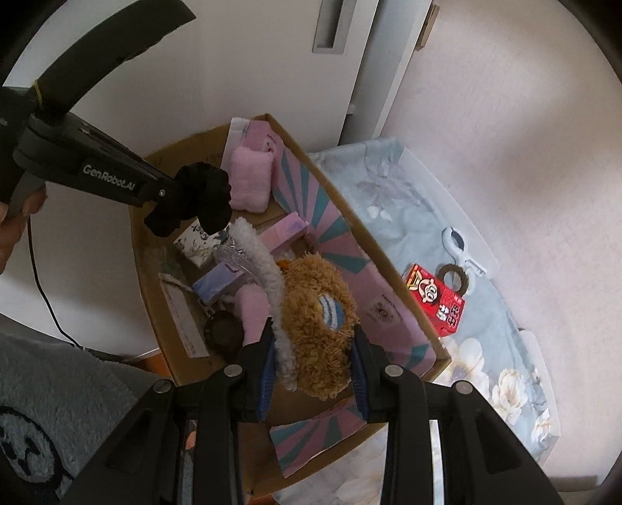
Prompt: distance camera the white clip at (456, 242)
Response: I'd estimate 33.5cm.

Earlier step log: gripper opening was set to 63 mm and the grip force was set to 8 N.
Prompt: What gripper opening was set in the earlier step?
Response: 63 mm

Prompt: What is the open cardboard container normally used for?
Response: It is normally used for storing or carrying things.

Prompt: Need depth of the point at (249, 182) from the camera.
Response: It's roughly 27.6cm from the lens.

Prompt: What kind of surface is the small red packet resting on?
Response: It is resting on a pale blue surface with a floral pattern.

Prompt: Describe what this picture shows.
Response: A gripper holds a fluffy brown item over an open cardboard box of assorted small items, while a second hand-held gripper reaches in from the left with something black, and a red packet lies on a floral surface to the right.

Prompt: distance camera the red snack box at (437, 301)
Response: 25.8cm, roughly.

